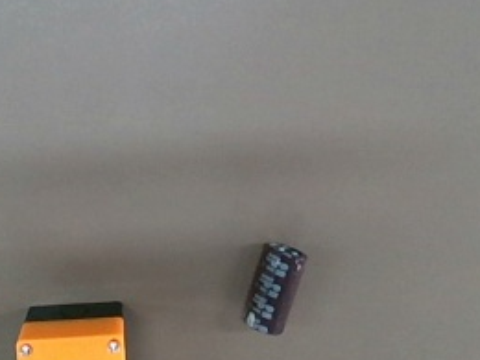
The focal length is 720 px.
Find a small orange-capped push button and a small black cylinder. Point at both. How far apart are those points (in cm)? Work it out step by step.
Small orange-capped push button: at (71, 346), depth ≈ 47.6 cm
Small black cylinder: at (281, 263), depth ≈ 51.2 cm
Gap across the image ≈ 15.5 cm
Depth gap = 51.2 − 47.6 = 3.6 cm
Straight-line distance = √(gap across the image² + depth gap²) = √(15.5² + 3.6²) = 15.9 cm
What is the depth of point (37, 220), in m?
0.52
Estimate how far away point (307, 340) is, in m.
0.55
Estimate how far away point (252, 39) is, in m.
0.50
